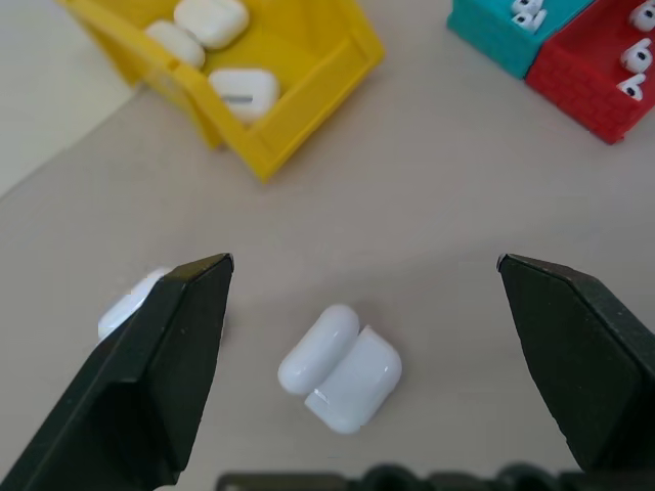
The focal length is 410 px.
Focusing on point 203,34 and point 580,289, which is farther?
point 203,34

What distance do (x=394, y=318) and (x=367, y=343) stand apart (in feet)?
0.083

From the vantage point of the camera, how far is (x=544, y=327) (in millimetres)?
81

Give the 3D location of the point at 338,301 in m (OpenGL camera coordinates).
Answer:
(0.007, -0.030, -0.218)

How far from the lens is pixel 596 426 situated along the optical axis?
67 mm

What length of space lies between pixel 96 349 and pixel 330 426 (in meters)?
0.150

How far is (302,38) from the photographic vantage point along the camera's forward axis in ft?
0.875

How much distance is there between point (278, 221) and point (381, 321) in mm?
82

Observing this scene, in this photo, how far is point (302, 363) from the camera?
0.181 m

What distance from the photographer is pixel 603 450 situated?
0.214 feet

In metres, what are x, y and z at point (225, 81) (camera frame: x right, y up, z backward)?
(-0.063, 0.105, -0.252)

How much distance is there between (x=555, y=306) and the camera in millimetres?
78

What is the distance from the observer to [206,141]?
0.242 m

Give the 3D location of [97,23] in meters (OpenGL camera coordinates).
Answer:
(-0.120, 0.118, -0.208)

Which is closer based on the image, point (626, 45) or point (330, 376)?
point (330, 376)

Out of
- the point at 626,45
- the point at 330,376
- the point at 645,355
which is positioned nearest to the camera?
the point at 645,355

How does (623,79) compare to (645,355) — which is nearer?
(645,355)

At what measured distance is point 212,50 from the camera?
0.285 metres

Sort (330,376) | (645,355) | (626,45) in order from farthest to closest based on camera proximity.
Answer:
(626,45), (330,376), (645,355)

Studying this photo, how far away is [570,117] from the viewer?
249mm

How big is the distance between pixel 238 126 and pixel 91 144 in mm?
125

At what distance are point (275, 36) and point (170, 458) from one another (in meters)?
0.283

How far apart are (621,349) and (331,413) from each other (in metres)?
0.146
